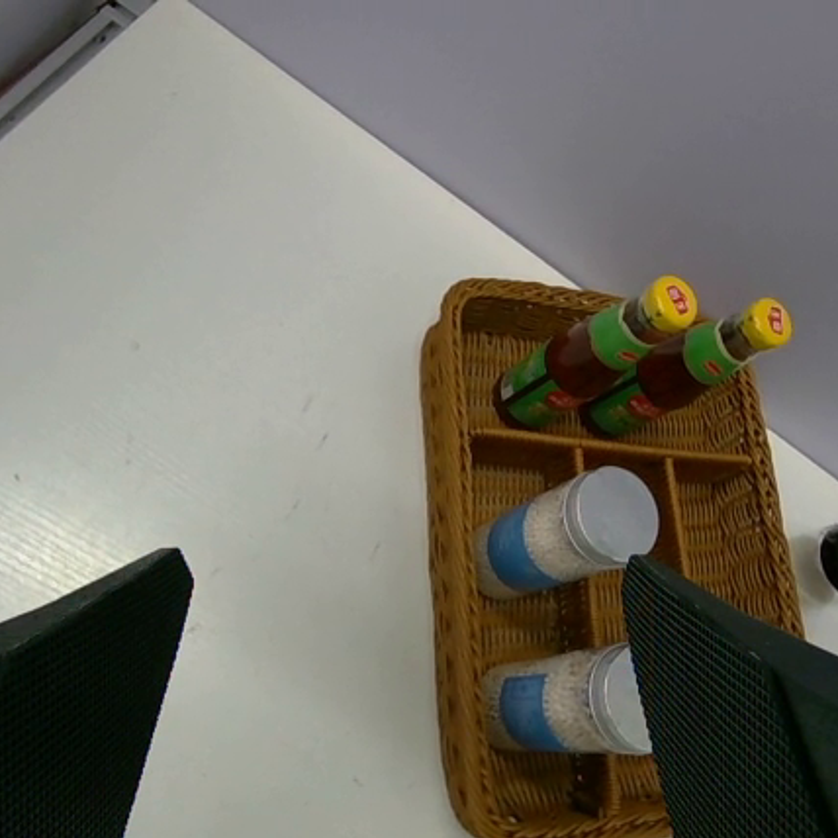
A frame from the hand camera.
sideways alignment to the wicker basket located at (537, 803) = 7.7 centimeters right.
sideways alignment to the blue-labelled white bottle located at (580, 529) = 8.7 centimeters right.
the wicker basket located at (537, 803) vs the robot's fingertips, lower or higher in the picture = Lower.
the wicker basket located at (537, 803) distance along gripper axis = 7.9 centimeters.
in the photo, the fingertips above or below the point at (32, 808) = Above.
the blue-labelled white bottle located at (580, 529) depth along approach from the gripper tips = 17.0 centimeters.
